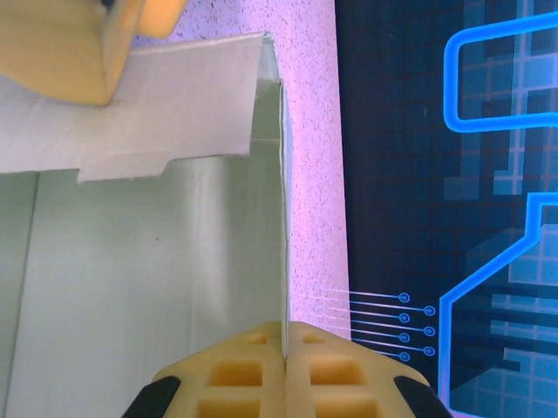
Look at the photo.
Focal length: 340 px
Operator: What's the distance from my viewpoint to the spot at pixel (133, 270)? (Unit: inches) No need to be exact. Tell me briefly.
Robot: The spot at pixel (133, 270) sits about 6 inches away.
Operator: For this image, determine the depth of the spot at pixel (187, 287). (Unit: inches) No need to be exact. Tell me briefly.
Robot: 6 inches or so.
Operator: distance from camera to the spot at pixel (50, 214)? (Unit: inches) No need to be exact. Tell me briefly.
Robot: 5 inches or so.
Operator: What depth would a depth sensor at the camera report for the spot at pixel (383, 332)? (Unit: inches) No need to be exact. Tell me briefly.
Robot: It's about 23 inches away.
